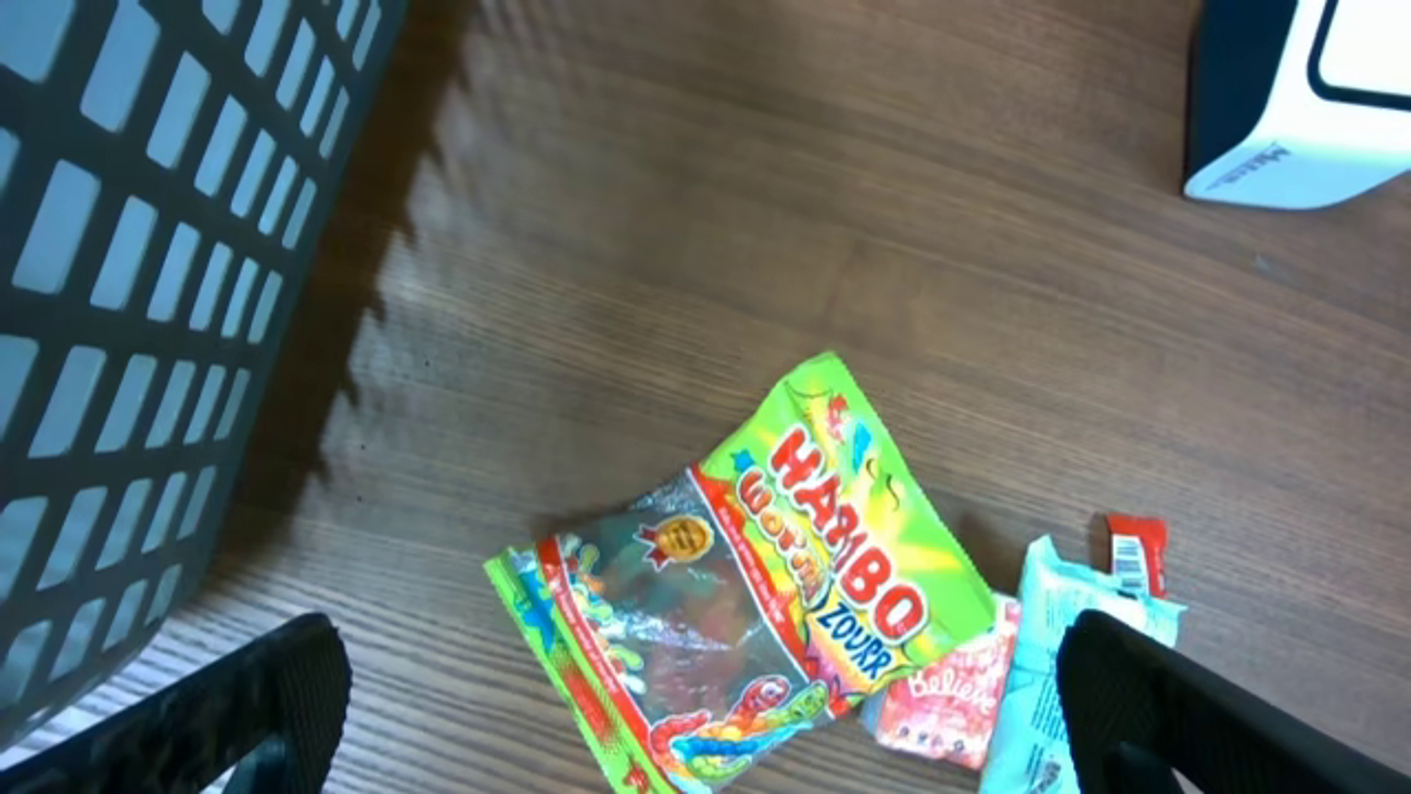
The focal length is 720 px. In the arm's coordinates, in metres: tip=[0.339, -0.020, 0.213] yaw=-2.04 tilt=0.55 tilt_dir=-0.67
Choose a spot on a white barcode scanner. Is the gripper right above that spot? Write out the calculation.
White barcode scanner: pixel (1301, 62)
Going straight down, the gripper lands at: (644, 516)
Gap right in the image ≈ 0.272 m
Gap up in the image ≈ 0.194 m
Image right, in the arm's axes = (cos(yaw), sin(yaw)) = (cos(-2.04), sin(-2.04)) = (-0.452, -0.892)
Image up, in the arm's axes = (-sin(yaw), cos(yaw)) = (0.892, -0.452)
Move = gap right × image right + gap up × image up = 0.272 × (-0.452, -0.892) + 0.194 × (0.892, -0.452) = (0.050, -0.330) m
New position = tip + move = (0.339, -0.020) + (0.050, -0.330) = (0.389, -0.350) m
Distance to move = √(0.050² + (-0.330)²) = 0.334 m
Lined up (within 0.02 m)? 0.334 ≥ 0.02, so no
